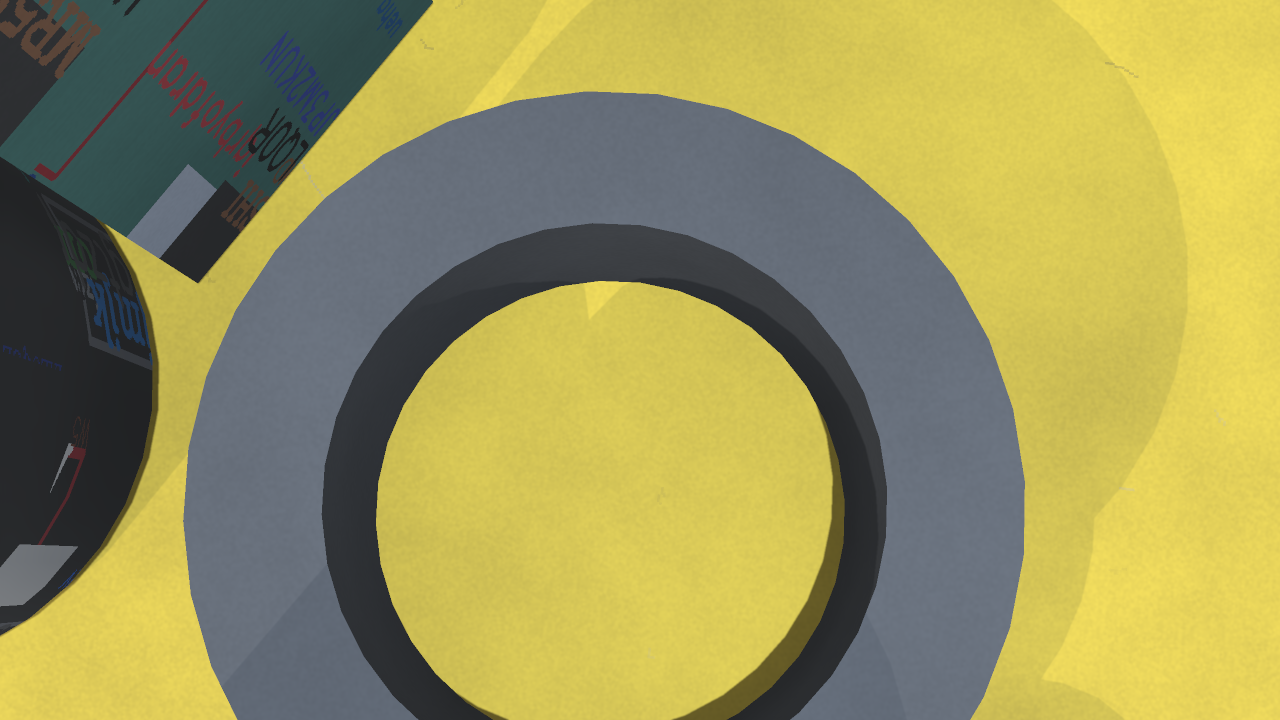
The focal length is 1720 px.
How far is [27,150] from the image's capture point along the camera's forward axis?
0.199 m

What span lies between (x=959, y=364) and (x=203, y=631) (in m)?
0.108

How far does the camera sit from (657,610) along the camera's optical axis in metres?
0.277

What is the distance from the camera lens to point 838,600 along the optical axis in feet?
0.866

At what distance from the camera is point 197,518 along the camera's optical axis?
231 millimetres

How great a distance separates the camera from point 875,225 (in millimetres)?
235

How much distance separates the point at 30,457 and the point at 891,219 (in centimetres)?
11.9

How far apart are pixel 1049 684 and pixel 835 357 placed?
2.90 inches

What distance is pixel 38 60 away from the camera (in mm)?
187

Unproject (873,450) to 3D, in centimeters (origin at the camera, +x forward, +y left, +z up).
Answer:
(23.9, -3.2, -1.3)

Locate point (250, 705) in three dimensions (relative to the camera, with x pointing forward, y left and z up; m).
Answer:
(0.228, 0.052, -0.046)

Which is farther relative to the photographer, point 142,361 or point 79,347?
point 142,361

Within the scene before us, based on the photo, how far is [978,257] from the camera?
0.284 m

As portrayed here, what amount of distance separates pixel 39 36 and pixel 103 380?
7.7 centimetres

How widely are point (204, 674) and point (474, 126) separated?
0.102m

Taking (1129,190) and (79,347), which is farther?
(1129,190)

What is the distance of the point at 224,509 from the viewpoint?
23.1 cm

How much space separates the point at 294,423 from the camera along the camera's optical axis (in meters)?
0.232

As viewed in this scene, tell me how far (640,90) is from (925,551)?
0.098 meters

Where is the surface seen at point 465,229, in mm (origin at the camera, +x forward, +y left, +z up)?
(235, 24, 18)
